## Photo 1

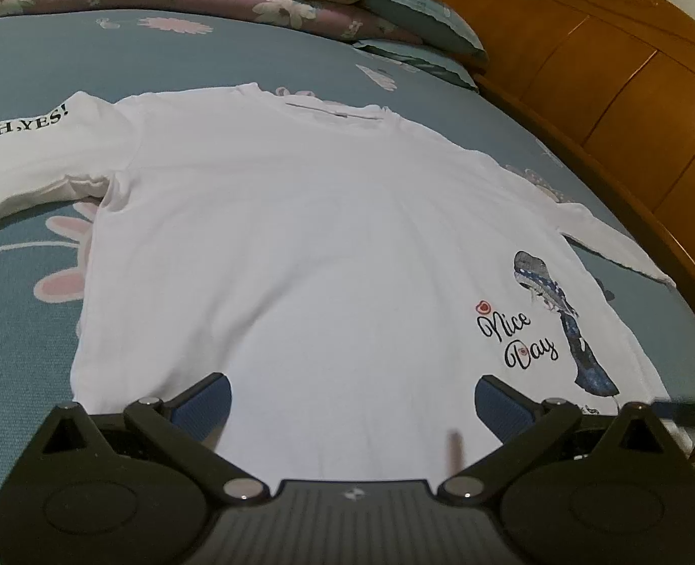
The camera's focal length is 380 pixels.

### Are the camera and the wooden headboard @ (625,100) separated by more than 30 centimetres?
yes

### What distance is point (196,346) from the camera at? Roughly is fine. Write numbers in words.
fifteen centimetres

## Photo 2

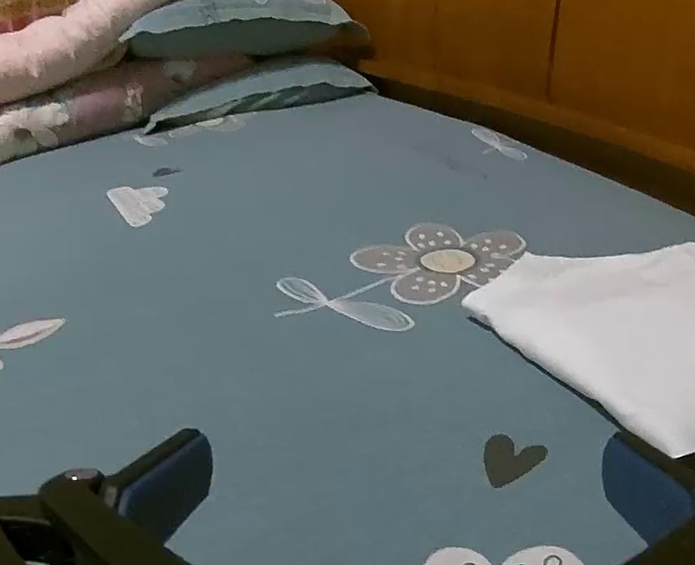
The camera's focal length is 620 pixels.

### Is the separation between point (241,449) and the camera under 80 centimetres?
yes

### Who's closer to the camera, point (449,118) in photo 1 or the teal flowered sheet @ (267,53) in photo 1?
the teal flowered sheet @ (267,53) in photo 1

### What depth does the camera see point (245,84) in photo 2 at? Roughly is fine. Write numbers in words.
one hundred seven centimetres

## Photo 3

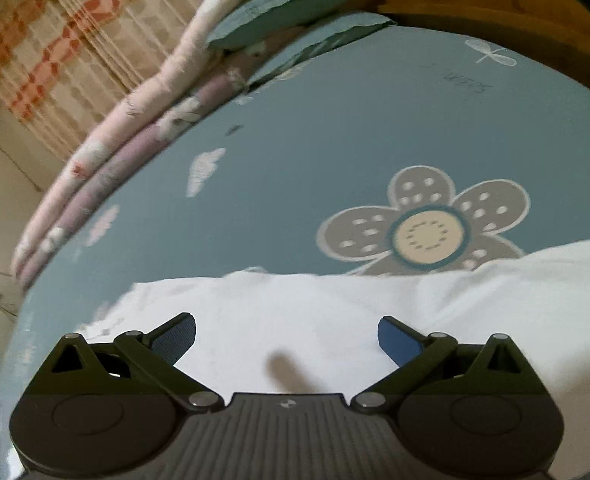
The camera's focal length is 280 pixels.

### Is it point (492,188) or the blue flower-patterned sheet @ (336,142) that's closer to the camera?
point (492,188)

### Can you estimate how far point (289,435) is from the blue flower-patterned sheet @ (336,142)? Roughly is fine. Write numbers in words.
thirty centimetres

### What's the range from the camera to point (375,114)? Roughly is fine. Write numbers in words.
thirty centimetres

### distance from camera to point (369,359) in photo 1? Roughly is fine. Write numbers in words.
eighteen centimetres

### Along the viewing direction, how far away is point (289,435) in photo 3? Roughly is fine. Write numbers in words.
five centimetres

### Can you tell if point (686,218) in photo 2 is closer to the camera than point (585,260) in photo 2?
no

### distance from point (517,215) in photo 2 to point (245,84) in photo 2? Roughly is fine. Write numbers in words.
sixty-four centimetres

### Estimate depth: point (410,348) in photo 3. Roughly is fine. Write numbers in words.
ten centimetres

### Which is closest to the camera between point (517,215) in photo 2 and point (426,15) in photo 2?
point (517,215) in photo 2

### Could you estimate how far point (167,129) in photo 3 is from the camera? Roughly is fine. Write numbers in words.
seventy-two centimetres

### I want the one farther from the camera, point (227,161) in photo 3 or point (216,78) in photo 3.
point (216,78) in photo 3

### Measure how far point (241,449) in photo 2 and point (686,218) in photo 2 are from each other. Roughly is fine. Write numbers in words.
fifty-six centimetres

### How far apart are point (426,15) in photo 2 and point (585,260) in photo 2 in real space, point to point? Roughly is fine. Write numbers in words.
sixty-seven centimetres

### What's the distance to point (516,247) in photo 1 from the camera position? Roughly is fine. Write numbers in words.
thirty-three centimetres

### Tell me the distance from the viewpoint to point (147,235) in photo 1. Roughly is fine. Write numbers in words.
eighteen centimetres

